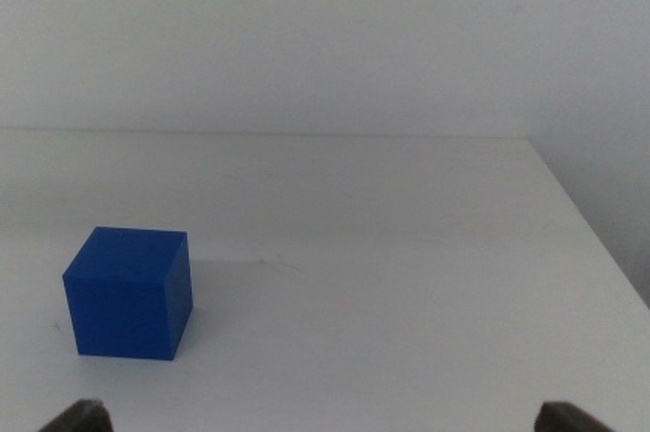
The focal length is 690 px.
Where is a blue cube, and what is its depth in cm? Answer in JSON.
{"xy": [125, 295], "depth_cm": 33.8}
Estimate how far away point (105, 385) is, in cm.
34.6
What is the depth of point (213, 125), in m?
0.637
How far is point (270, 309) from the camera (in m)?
0.402
